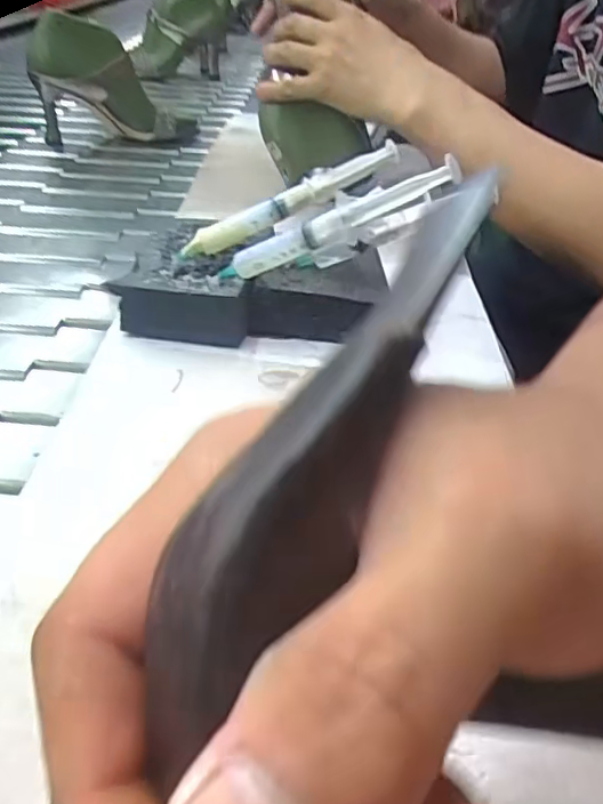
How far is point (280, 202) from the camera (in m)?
0.44
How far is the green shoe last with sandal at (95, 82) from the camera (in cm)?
94.5
